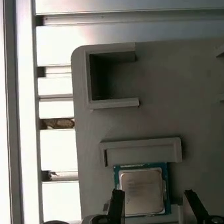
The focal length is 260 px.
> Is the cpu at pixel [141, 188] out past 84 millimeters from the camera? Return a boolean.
True
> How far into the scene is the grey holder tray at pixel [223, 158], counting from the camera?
The camera is 19.0 centimeters from the grey holder tray at pixel [223, 158].
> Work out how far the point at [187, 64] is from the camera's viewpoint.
Maybe 19.0 centimeters.
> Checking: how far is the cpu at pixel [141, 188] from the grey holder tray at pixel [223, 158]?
Just about 6.6 centimeters.
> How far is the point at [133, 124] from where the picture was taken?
The point at [133, 124] sits about 19.5 centimeters away.
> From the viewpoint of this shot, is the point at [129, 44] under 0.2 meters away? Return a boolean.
True
